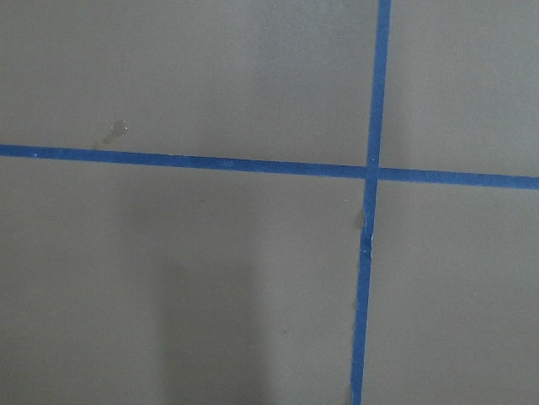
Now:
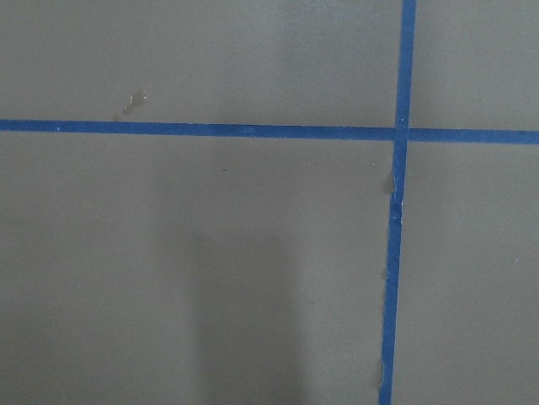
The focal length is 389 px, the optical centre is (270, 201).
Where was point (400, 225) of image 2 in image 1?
[370, 259]
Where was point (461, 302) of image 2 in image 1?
[425, 332]
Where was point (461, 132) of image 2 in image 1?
[427, 173]
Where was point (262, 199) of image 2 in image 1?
[239, 230]
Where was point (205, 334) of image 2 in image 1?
[179, 363]
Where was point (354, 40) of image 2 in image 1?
[330, 83]
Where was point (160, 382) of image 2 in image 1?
out of view
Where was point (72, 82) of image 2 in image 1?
[52, 109]
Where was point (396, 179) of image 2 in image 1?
[366, 215]
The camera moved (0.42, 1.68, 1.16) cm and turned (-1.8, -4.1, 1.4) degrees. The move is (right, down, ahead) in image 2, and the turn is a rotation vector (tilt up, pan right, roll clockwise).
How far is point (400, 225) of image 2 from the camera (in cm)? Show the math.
In image 1: (370, 259)
Lens distortion: small
Corrected for the turn = (370, 259) rotated by (1.8, 4.1, -1.4) degrees = (401, 245)
Shift in y = 245 − 225 = 20 px
Pixels from centre = 245 − 201 = 44 px
Depth = (focal length × move down − pixels from centre × move ahead) / shift = (389 × 1.68 − 44 × 1.16) / 20 = (653.52 − 51.04) / 20 = 602.48 / 20 = 30.1 cm
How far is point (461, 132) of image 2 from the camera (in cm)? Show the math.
In image 1: (427, 173)
Lens distortion: small
Corrected for the turn = (427, 173) rotated by (1.8, 4.1, -1.4) degrees = (460, 155)
Shift in y = 155 − 132 = 23 px
Pixels from centre = 155 − 201 = -46 px
Depth = (focal length × move down − pixels from centre × move ahead) / shift = (389 × 1.68 − (-46) × 1.16) / 23 = (653.52 − (-53.36)) / 23 = 706.88 / 23 = 30.7 cm
